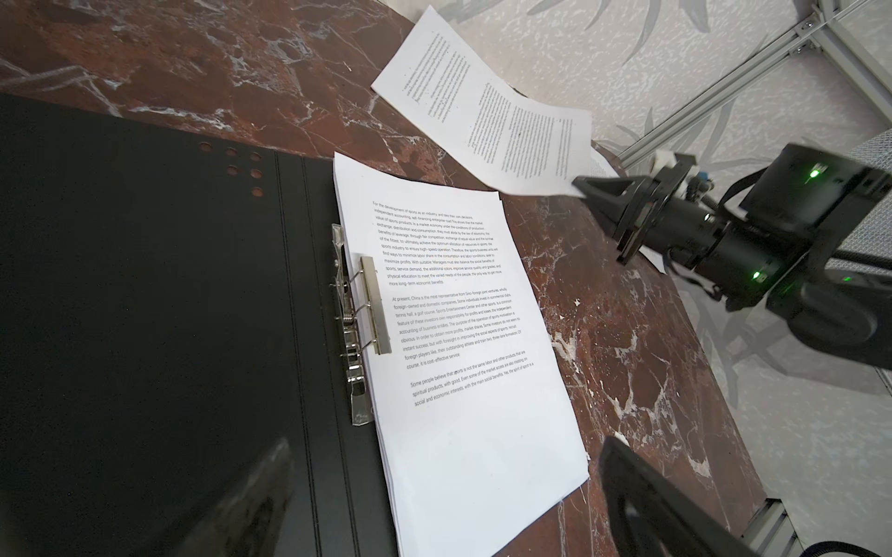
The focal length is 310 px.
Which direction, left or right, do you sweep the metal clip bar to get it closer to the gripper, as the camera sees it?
Right.
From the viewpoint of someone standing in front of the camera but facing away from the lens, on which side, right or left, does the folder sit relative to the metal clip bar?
Left.
